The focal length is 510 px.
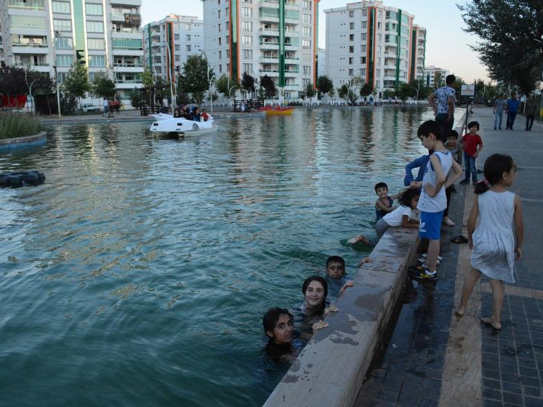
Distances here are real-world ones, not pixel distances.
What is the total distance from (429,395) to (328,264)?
10.1ft

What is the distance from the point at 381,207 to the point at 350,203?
90.4 inches

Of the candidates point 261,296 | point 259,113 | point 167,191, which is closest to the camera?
point 261,296

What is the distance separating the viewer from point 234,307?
6116mm

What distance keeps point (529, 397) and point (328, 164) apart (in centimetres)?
1370

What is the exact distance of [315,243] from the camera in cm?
845

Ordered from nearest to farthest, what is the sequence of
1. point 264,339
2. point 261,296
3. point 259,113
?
point 264,339
point 261,296
point 259,113

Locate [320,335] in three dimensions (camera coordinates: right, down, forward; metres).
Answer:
(0.38, 1.03, 4.00)

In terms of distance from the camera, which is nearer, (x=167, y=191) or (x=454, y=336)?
(x=454, y=336)

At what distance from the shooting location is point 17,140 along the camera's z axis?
24.0 meters

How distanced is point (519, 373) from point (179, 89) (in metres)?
74.5

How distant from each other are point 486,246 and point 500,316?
2.35 ft

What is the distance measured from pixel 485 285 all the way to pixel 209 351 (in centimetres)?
302

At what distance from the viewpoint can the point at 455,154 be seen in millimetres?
9919

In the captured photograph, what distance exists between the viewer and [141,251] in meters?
8.00

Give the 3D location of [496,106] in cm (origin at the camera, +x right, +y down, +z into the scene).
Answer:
(1252, -541, 2875)

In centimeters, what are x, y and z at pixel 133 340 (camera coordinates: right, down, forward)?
(-144, 143, 535)

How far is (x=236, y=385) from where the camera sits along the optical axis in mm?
4528

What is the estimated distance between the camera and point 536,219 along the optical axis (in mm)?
8326

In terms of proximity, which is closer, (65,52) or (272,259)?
(272,259)

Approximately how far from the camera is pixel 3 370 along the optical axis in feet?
15.9

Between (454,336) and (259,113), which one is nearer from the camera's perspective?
(454,336)

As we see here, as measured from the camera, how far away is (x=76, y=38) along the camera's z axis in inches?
2942
